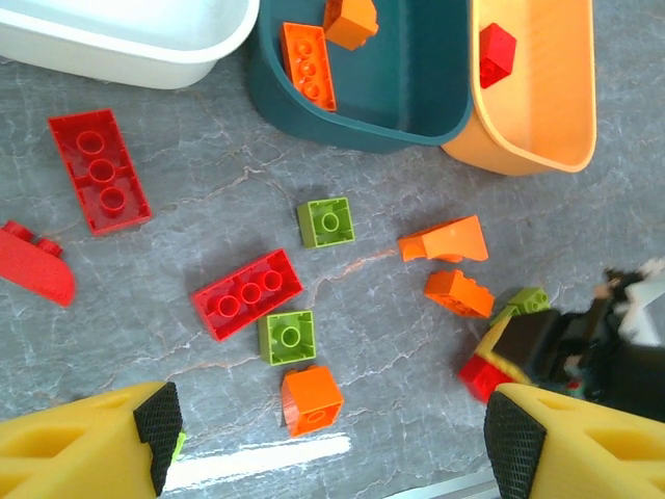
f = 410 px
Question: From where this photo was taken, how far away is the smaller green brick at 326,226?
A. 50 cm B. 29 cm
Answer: B

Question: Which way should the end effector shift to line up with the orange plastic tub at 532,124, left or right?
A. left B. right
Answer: B

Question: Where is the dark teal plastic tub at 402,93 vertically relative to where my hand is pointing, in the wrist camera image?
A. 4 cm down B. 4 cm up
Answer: B

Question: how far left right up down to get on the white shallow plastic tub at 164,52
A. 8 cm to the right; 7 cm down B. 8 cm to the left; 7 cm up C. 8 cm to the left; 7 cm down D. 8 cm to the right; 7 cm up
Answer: B

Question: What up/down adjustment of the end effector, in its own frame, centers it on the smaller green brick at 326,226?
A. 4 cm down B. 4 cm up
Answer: A

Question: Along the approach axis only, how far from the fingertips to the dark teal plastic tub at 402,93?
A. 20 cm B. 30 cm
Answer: B

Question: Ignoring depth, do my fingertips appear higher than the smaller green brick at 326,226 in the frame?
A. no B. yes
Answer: A

